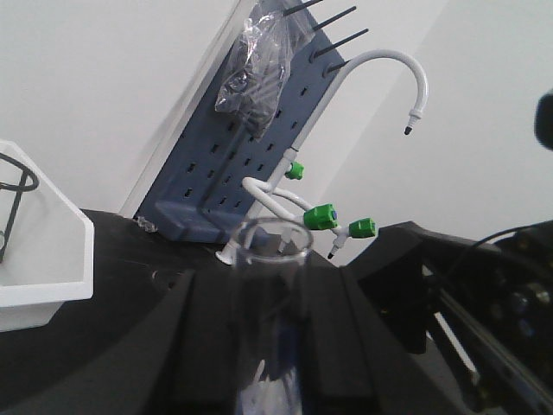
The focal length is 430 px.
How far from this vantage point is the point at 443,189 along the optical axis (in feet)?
4.382

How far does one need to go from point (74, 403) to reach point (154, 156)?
2.526 ft

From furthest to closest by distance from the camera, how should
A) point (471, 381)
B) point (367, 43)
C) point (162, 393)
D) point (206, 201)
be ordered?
point (367, 43)
point (206, 201)
point (471, 381)
point (162, 393)

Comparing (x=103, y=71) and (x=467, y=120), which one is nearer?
(x=103, y=71)

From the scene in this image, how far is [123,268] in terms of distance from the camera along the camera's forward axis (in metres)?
0.637

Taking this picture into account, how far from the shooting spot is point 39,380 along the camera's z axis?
37.5cm

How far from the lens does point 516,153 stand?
4.099 feet

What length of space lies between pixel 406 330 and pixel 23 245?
0.413 meters

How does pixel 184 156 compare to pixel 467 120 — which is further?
pixel 467 120

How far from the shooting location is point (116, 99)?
0.680 metres

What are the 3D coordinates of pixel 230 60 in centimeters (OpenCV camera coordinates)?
(-6.7, -22.9, 76.0)

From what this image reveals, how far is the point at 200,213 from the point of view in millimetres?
947

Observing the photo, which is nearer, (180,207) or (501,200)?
(180,207)

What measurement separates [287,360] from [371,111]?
1450 millimetres

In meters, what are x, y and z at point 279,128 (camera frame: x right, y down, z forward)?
(0.029, -0.148, 1.029)

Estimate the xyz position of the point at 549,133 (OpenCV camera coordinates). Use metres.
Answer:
(0.114, -0.023, 0.174)

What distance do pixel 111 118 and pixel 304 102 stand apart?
1.671ft

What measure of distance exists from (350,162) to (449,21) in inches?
21.47

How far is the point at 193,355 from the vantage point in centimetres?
8.1

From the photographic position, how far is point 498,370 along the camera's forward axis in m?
0.173

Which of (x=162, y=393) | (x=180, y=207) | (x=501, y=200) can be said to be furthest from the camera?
(x=501, y=200)

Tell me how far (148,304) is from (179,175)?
1.045ft

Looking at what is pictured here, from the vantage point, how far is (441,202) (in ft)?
4.379
